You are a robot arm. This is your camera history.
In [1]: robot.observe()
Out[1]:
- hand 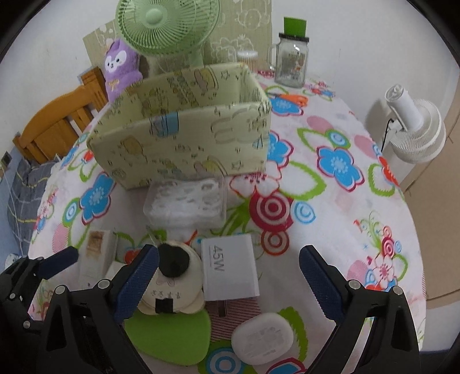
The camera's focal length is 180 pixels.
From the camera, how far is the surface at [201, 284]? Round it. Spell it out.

Fourteen centimetres

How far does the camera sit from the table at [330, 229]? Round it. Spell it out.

Seventeen centimetres

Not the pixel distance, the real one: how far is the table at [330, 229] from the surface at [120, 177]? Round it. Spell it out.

Twenty-six centimetres

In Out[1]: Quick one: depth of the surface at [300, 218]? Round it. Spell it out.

Eighteen centimetres

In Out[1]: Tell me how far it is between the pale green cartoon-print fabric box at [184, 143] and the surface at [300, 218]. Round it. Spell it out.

Fourteen centimetres

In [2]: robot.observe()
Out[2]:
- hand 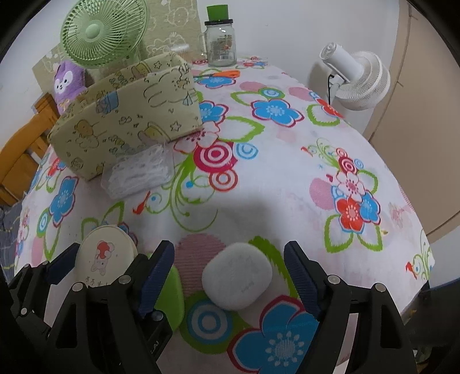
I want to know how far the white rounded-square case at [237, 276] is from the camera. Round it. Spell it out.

Twelve centimetres

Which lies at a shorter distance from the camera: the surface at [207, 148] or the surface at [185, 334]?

The surface at [185, 334]

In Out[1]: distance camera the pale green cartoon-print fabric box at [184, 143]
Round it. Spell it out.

Sixteen centimetres

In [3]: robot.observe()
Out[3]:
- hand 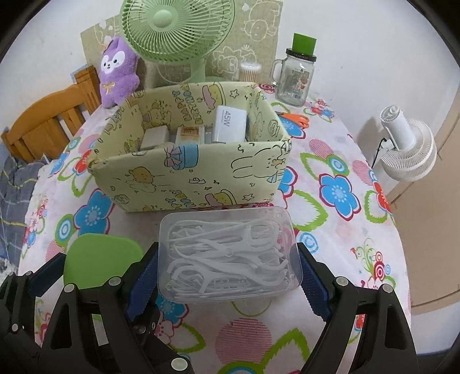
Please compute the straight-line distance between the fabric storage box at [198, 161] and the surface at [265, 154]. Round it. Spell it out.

Six centimetres

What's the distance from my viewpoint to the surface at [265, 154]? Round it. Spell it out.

Fifteen centimetres

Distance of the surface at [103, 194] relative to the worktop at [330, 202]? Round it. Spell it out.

Thirty-four centimetres

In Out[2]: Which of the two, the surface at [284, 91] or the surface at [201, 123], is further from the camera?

The surface at [284, 91]

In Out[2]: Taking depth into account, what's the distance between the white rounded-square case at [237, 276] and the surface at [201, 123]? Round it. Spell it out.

Eighteen centimetres

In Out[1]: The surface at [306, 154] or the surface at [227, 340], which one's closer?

The surface at [227, 340]

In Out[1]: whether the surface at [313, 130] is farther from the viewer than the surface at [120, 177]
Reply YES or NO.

YES

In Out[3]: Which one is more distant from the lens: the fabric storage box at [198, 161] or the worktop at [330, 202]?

The worktop

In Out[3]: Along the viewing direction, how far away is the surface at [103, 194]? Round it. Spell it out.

Twenty-two centimetres

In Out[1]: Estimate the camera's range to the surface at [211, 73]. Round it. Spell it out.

Twenty-two centimetres

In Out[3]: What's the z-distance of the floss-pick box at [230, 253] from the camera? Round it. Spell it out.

Eleven centimetres

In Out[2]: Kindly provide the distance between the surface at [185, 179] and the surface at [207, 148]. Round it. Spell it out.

Five centimetres

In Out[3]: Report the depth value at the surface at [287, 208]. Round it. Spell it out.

Twenty-two centimetres

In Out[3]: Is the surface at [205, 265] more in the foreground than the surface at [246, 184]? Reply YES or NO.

YES

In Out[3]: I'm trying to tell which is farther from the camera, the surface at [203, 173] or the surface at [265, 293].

The surface at [203, 173]

